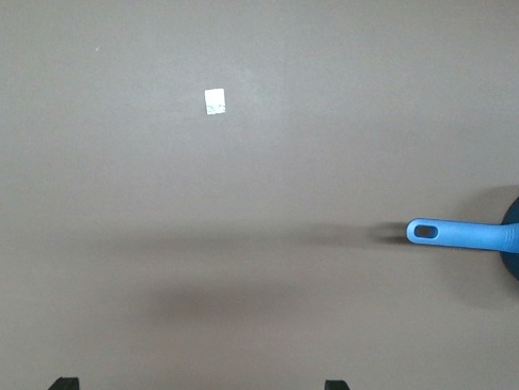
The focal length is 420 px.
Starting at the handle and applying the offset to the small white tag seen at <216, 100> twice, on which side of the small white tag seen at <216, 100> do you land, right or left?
left
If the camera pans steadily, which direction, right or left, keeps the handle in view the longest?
right
